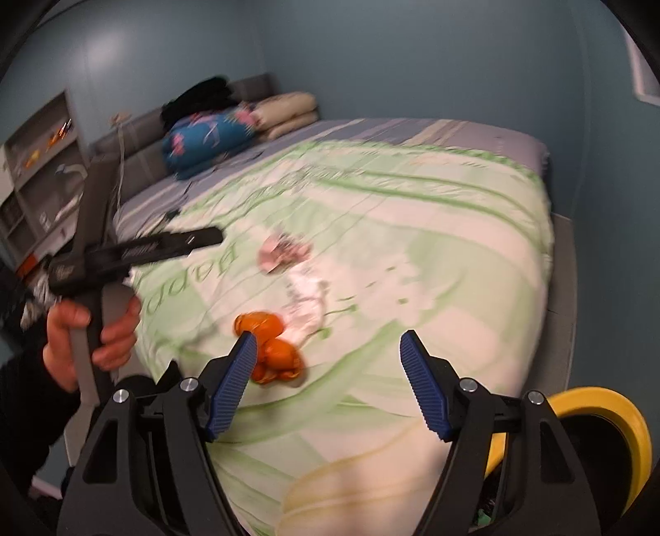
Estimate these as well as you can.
**Question:** How much further away from here is the surface at (218,162) than the surface at (448,306)? Answer in centimetres. Number only.
**Answer:** 118.2

**Question:** Could you estimate how far the surface at (380,56) is from the camera? Answer in centimetres. Number only.
**Answer:** 126.5

**Question:** how far is it the surface at (218,162) to the surface at (363,274)
Answer in centimetres. Number only.
**Answer:** 150.9

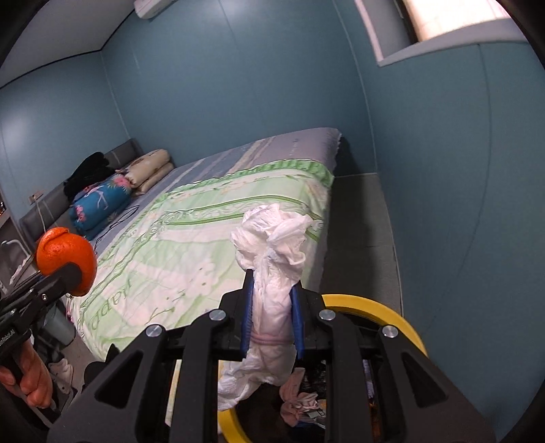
**Question:** How much further away from here is the surface at (288,142) than the surface at (323,162)? Answer in centimetres. Number only.
**Answer:** 35.3

**Question:** Could you estimate how far the surface at (238,159) is from the camera? Answer in centimetres. Number only.
**Answer:** 140.6

**Question:** how far is it the surface at (138,156) to the surface at (403,162)
Answer in centimetres. Number only.
**Answer:** 276.1

